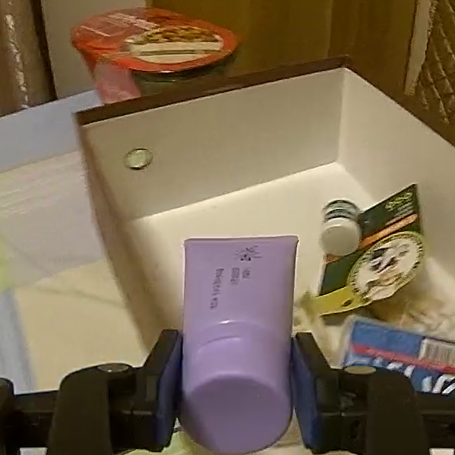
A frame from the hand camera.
Operator: Set the gripper width for the purple cream tube at (236, 406): how wide is it? Measure in mm.
Robot: 25 millimetres.
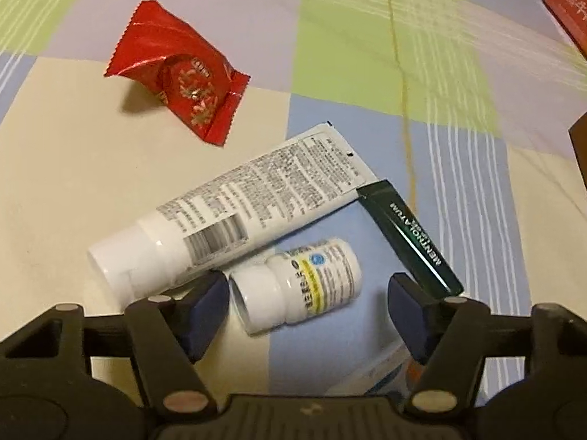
Operator: Set the gripper width for the white tube at (308, 177): how wide is it? Measure in mm.
Robot: 32 millimetres.
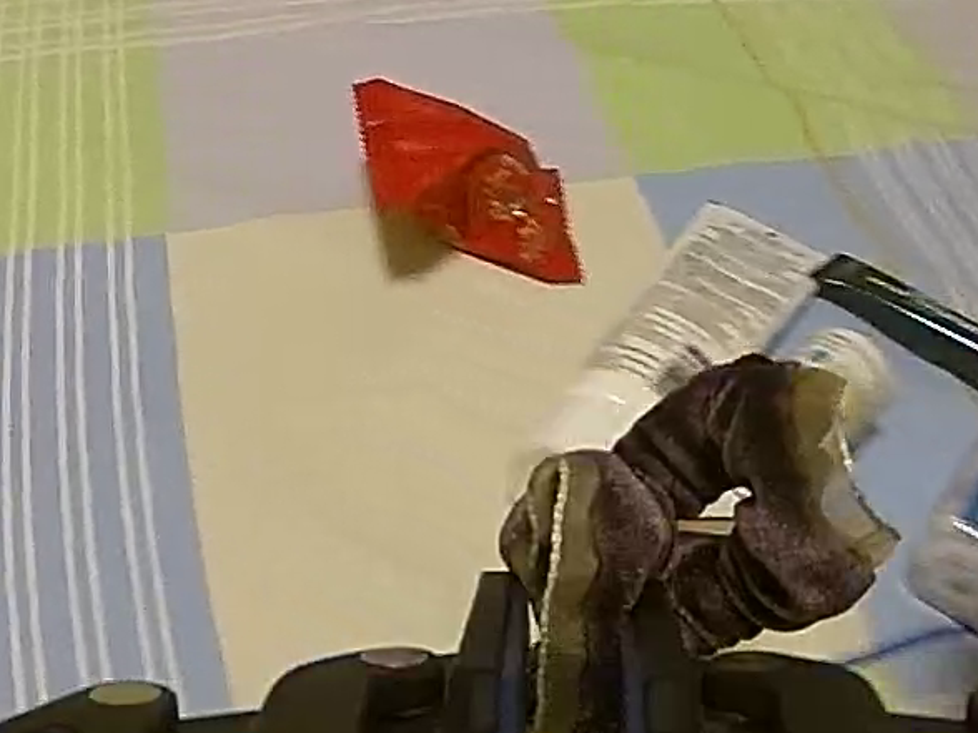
Operator: Set the gripper width for the red wrapper at (443, 160): how wide is it? Measure in mm.
Robot: 34 millimetres.
